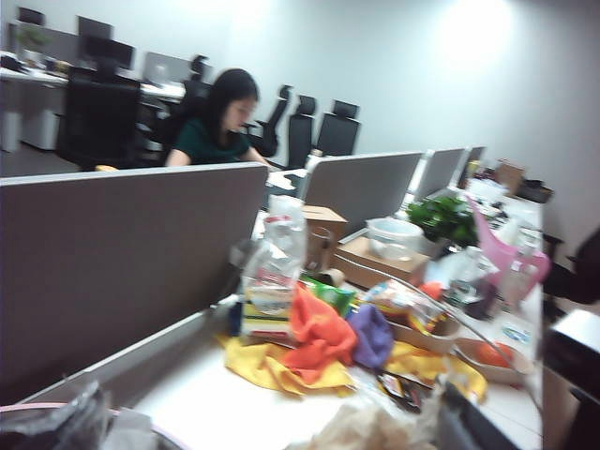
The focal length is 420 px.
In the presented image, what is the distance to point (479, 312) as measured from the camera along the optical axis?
119.3 cm

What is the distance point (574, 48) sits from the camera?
3.500m

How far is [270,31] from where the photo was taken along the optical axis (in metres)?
4.835

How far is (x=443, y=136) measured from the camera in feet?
13.654

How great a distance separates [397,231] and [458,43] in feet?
10.954

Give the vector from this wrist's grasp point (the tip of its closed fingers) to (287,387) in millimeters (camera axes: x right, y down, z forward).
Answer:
(-28, 250, 665)

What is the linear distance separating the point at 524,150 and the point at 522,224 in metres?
1.578

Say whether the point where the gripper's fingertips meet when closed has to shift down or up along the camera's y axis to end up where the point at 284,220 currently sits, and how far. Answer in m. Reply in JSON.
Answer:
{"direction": "up", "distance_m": 0.049}

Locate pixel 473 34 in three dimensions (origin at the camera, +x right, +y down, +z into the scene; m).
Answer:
(1.494, -1.729, 3.856)

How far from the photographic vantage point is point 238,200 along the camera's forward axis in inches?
33.52

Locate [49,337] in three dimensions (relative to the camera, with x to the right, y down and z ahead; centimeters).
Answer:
(-35.0, 15.0, 57.9)

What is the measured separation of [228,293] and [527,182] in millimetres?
3506

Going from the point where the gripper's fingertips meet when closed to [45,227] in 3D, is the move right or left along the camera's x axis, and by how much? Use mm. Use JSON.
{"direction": "left", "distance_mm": 304}

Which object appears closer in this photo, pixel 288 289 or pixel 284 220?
pixel 288 289

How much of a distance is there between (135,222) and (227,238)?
0.258m

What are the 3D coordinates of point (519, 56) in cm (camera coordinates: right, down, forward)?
(183.4, -146.7, 370.4)

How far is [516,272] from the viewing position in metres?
1.259

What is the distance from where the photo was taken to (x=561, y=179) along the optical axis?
371.5cm

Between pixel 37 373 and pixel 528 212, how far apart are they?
10.668 feet

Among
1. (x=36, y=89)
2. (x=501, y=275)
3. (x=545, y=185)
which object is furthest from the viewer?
(x=545, y=185)

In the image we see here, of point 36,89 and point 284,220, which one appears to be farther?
point 36,89

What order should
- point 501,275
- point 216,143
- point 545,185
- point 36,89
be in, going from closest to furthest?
point 501,275, point 216,143, point 36,89, point 545,185

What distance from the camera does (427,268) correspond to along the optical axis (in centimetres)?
130.7

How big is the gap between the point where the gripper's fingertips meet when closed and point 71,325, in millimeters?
615

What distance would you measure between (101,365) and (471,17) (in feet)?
13.734

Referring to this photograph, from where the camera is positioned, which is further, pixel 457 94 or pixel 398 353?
pixel 457 94

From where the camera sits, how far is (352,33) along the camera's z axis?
14.477 ft
